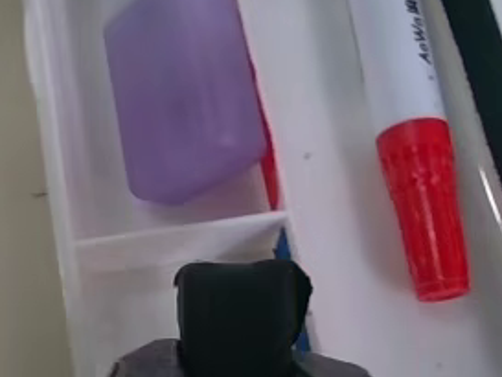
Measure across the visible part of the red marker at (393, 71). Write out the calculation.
Physical span ≈ 1.2 cm
Edges: (364, 78), (432, 64)
Apparent span = √((432 − 364)² + (78 − 64)²) = 69 px
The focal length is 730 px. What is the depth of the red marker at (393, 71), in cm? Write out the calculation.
Depth = focal length × physical span / apparent span = 730 × 1.2 / 69 = 12.7 cm
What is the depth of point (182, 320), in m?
0.093
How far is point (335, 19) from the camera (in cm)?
14.4
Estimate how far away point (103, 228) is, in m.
0.134
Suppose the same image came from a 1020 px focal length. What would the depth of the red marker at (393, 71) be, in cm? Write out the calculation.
Depth = focal length × physical span / apparent span = 1020 × 1.2 / 69 = 17.7 cm
